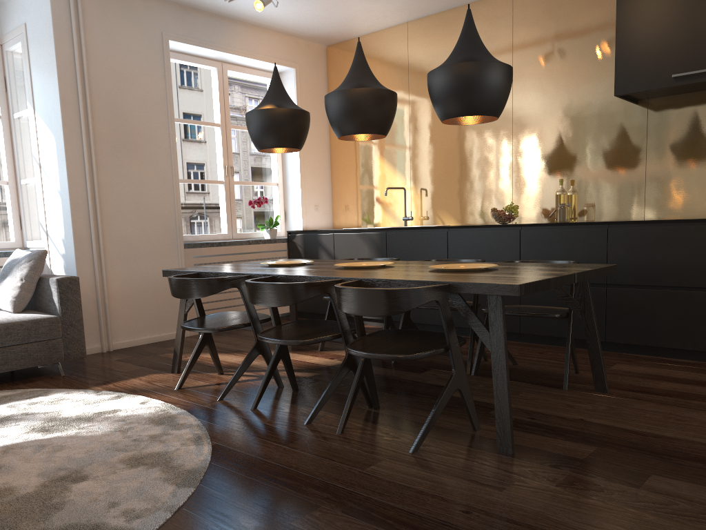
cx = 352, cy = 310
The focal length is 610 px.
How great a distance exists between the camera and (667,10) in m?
3.88

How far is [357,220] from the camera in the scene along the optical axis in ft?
21.1

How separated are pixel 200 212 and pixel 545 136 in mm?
49110

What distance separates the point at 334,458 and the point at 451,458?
0.47 meters

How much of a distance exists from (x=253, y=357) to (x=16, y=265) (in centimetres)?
188

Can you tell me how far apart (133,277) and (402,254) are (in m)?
2.24

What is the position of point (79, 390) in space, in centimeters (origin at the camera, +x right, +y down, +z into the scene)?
(-162, 47, 361)

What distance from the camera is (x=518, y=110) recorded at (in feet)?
16.8

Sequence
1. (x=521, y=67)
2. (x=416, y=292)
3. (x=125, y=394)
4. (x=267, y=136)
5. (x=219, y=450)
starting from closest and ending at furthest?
1. (x=416, y=292)
2. (x=219, y=450)
3. (x=125, y=394)
4. (x=267, y=136)
5. (x=521, y=67)

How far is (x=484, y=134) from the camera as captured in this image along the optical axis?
210 inches

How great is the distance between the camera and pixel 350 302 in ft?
8.29

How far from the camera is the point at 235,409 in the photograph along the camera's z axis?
3152mm

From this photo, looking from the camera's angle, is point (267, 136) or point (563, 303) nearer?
point (267, 136)

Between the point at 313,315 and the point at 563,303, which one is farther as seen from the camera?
the point at 313,315

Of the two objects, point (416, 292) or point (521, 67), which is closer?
point (416, 292)

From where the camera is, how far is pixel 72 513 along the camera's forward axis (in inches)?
79.7

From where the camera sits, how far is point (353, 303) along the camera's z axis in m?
2.52

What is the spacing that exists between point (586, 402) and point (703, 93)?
2594mm

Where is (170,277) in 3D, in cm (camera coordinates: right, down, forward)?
(-102, -19, 342)

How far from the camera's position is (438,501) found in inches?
80.2

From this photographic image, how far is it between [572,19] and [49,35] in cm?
392

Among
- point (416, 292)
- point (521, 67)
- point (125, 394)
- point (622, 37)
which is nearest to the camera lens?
point (416, 292)

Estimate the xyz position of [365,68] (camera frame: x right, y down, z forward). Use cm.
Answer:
(7, -133, 335)
